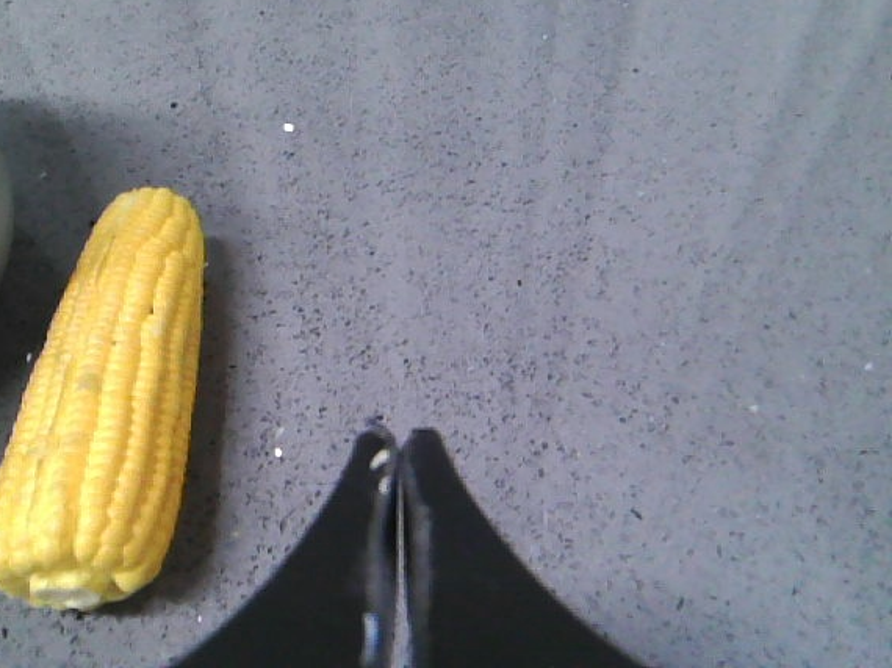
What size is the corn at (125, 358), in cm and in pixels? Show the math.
Actual span ≈ 15.1 cm
Opposite edges: (54, 608), (173, 193)
Apparent span = sqrt((173 - 54)^2 + (608 - 193)^2) = 432 px
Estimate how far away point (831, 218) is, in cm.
33.9
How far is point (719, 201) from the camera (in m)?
0.348
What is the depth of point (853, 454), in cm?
25.7
